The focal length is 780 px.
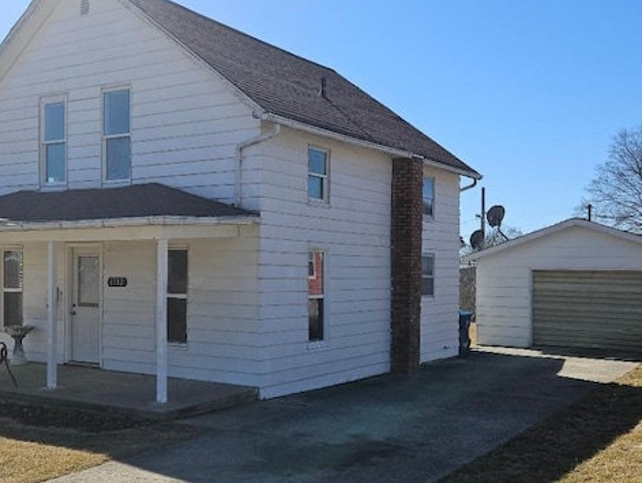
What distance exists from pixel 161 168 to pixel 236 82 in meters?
2.09

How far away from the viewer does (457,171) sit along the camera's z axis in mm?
17983

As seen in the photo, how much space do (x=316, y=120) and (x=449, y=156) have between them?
633cm

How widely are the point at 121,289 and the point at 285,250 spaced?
3120mm

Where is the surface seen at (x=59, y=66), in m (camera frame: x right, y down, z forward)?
(-4.89, -3.27, 14.43)

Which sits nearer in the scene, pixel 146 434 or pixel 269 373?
pixel 146 434

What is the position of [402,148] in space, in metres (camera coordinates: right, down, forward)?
(1.61, -1.84, 15.51)

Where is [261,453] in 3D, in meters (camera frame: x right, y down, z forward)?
(-0.66, 2.33, 8.43)

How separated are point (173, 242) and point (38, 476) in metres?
5.90

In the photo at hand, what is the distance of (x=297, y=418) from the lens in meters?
10.5

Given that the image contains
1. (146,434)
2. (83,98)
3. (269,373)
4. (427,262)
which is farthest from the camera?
(427,262)

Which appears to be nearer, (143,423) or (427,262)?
(143,423)

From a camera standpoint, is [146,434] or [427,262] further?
[427,262]

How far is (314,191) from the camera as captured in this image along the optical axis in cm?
1349

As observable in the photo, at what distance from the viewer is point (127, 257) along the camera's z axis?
13.4 m

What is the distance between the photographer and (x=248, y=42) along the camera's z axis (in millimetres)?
16607

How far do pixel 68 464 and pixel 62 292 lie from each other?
691 centimetres

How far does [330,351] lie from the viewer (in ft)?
44.7

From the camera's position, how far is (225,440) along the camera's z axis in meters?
9.04

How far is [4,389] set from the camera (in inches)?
458

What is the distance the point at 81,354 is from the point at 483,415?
741 centimetres

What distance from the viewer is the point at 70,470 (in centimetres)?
759

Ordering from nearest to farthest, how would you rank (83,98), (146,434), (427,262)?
(146,434) → (83,98) → (427,262)
